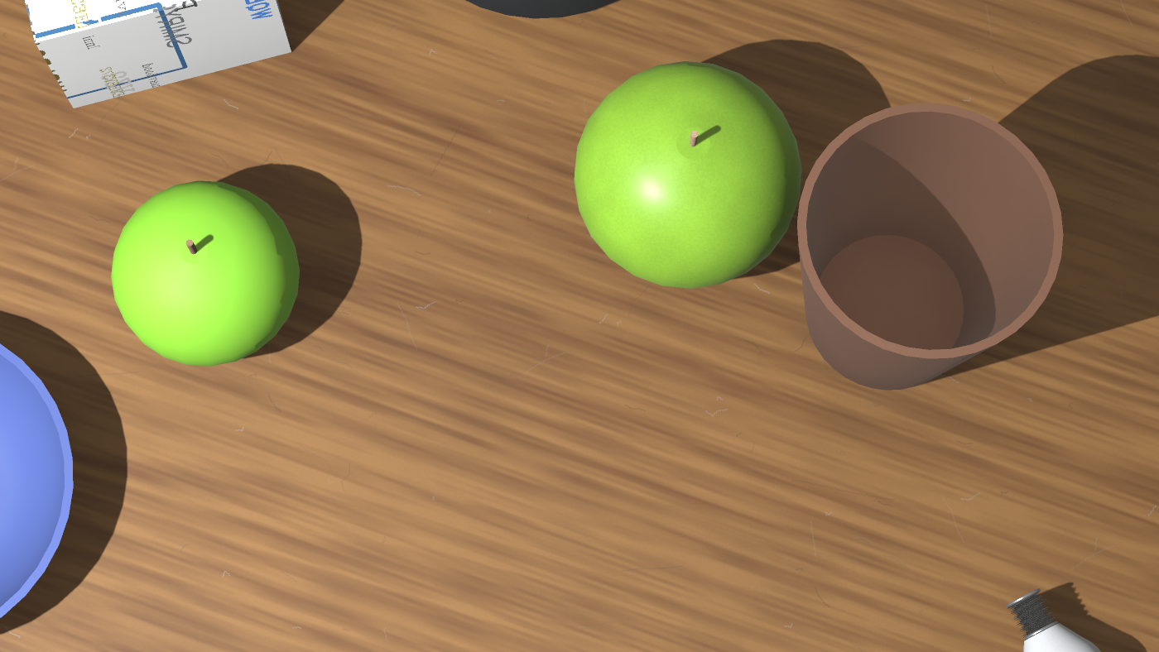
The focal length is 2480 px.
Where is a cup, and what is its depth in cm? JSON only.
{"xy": [923, 242], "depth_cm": 92.1}
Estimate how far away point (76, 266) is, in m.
0.922
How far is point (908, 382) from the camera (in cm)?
88.7
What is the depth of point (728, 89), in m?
0.868
